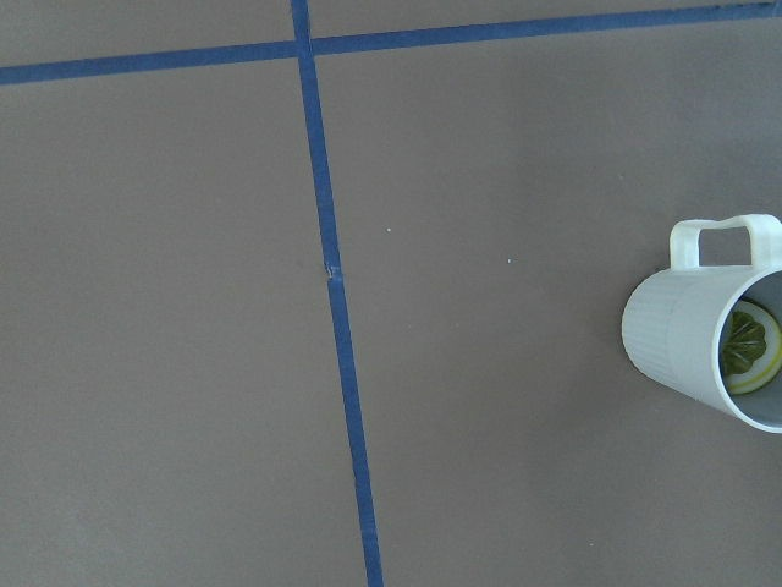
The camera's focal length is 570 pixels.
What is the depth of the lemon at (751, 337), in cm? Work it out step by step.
Real size ≈ 5.4 cm
Endpoints: (751, 301), (751, 393)
Size in pixels = 393 - 301 = 92 px
Distance from the camera = focal length × real size / size in pixels = 570 × 5.4 / 92 = 33.5 cm
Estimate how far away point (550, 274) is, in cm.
35.5
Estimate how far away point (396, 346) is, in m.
0.35
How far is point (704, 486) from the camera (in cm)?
37.7
